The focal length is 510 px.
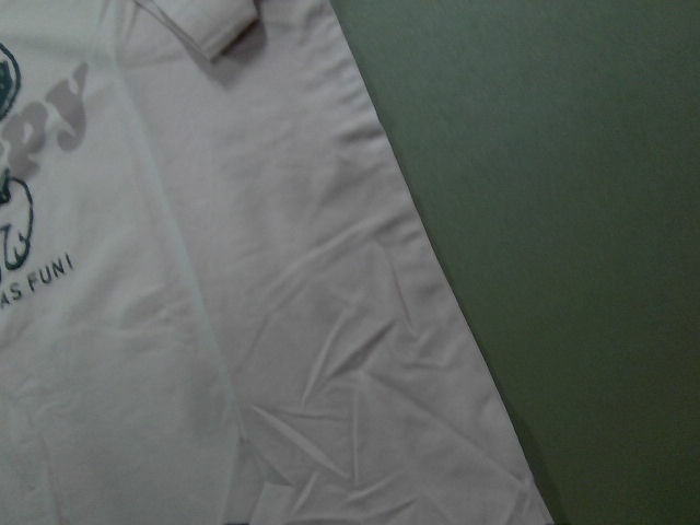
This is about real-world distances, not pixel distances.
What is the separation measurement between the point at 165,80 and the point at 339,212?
0.123 metres

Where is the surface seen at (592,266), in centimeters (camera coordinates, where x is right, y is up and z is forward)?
(9.1, -0.2, 19.2)

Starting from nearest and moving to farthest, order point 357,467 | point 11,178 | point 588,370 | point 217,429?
1. point 588,370
2. point 357,467
3. point 217,429
4. point 11,178

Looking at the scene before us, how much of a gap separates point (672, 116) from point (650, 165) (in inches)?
0.79

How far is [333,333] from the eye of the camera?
0.222m

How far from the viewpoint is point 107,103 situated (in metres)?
0.276

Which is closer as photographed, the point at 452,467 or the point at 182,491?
the point at 452,467

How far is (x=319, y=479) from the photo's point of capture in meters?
0.216

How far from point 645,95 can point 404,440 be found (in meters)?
0.165

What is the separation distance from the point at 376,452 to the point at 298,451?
35mm

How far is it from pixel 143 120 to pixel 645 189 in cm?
23.8

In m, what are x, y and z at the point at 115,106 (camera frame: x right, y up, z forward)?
(-0.128, 0.084, 0.274)

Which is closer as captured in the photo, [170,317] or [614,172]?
[614,172]

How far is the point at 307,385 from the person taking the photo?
22.2cm

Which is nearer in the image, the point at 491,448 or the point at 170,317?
the point at 491,448

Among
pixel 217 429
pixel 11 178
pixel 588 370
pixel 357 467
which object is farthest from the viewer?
pixel 11 178

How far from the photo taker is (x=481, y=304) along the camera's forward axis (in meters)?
0.204

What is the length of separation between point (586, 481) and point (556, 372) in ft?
0.132

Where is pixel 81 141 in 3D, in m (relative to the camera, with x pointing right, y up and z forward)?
(-0.149, 0.066, 0.278)

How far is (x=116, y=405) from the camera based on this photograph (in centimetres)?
25.4

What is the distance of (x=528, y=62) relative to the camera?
207mm

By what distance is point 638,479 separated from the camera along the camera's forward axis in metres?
0.180

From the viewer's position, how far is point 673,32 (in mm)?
191
